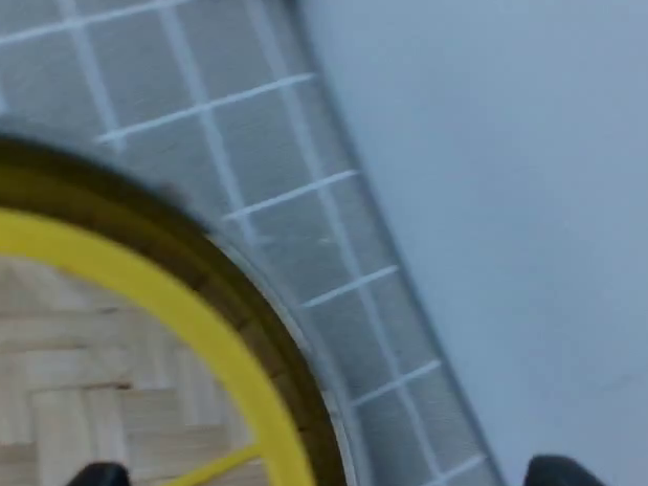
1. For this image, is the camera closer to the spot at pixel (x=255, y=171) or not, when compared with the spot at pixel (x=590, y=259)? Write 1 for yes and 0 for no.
0
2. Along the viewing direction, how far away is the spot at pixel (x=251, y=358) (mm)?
About 313 millimetres
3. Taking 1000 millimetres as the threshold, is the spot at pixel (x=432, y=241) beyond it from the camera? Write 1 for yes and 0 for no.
0
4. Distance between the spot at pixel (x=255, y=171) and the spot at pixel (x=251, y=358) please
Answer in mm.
About 139 millimetres
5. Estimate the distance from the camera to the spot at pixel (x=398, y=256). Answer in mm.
About 450 millimetres
